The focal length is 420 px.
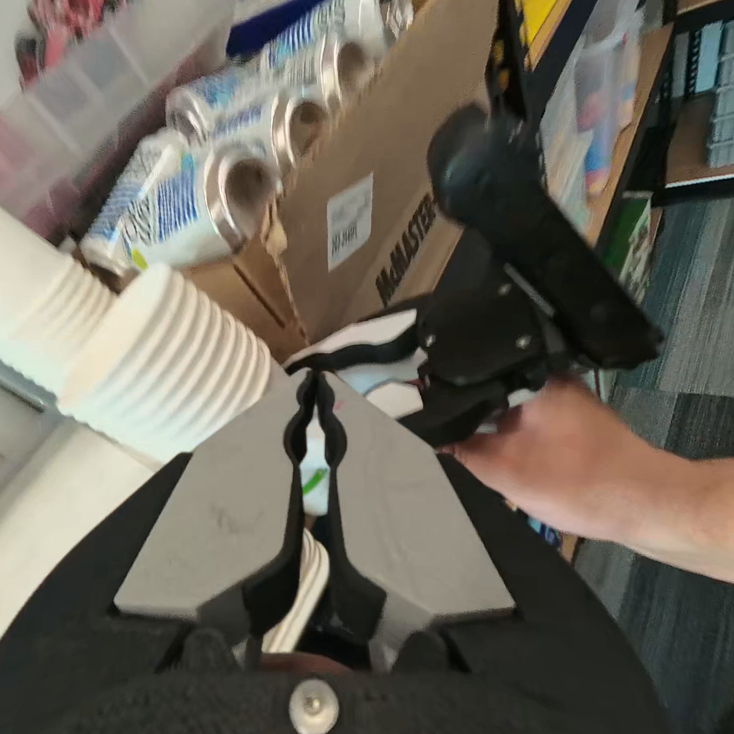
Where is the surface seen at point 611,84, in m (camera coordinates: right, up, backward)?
(0.453, 0.526, -0.935)

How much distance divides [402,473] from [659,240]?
2.173 metres

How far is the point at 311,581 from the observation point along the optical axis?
0.252 m

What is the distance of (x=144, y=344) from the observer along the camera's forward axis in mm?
182

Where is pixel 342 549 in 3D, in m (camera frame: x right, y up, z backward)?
(-0.005, -0.032, -0.070)

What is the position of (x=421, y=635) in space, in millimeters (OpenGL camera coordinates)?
(8, -39, -58)

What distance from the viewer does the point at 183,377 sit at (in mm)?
188

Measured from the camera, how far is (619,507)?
0.647 ft

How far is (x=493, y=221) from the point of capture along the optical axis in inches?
6.25

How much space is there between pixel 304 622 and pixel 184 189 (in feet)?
0.869

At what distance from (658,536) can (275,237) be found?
0.219 metres

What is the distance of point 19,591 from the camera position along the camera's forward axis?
262 mm

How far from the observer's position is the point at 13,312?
24.9 centimetres

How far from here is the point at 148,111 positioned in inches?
16.40

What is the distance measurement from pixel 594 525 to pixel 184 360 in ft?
0.672

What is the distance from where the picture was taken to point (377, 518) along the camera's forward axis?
77 millimetres
